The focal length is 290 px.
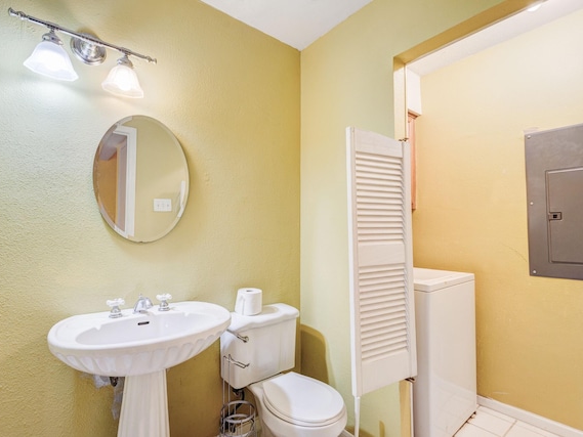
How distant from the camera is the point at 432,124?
96.6 inches

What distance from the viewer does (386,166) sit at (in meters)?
1.33

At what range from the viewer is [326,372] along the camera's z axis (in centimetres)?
184

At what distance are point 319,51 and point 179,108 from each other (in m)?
1.05

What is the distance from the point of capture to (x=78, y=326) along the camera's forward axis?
110cm

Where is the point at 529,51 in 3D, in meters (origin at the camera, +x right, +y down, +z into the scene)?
(1.57, -1.11, 1.99)

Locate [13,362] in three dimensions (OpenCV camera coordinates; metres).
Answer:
(-1.08, 0.56, 1.08)

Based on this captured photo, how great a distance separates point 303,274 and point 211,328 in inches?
40.0

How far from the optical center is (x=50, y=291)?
1.17m

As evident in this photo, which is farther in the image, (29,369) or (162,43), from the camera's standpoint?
(162,43)

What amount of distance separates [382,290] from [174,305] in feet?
3.26

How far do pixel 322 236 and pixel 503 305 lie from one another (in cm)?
135

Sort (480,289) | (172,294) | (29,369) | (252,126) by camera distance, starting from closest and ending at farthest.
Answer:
(29,369), (172,294), (252,126), (480,289)

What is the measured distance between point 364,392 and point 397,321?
33 cm

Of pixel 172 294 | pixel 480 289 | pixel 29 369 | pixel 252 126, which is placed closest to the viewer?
pixel 29 369

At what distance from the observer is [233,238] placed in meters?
1.72

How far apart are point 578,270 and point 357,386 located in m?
1.60

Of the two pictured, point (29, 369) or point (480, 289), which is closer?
point (29, 369)

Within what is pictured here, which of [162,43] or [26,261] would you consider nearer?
[26,261]

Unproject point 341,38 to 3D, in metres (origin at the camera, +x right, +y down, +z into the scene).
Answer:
(0.31, -1.12, 1.82)

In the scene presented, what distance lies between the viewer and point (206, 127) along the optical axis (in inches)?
64.2

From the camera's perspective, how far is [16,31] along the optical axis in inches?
44.3

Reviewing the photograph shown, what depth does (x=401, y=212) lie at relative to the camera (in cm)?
137
